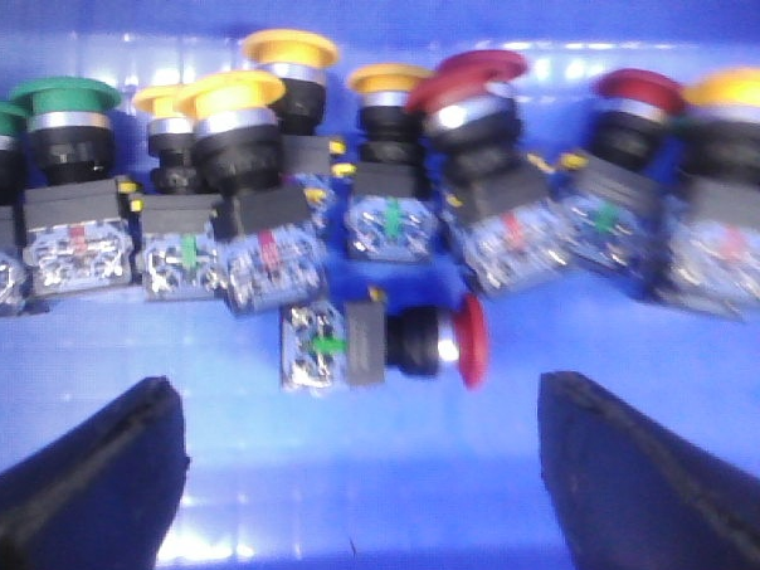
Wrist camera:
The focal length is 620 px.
Given the gripper's current pointing direction, how far ahead of the fingertips is the small red cap at (638, 84)? A rough figure will do. Write numbers in words.
Answer: fifteen centimetres
wrist cam: the small red cap at (638, 84) above or below the jaws' center line, how far
A rough figure will do. Write numbers in words.
Answer: six centimetres up
In image terms, is the small red cap at (638, 84) left of the end effector? Write 1 for yes and 0 for no.
Answer: 0
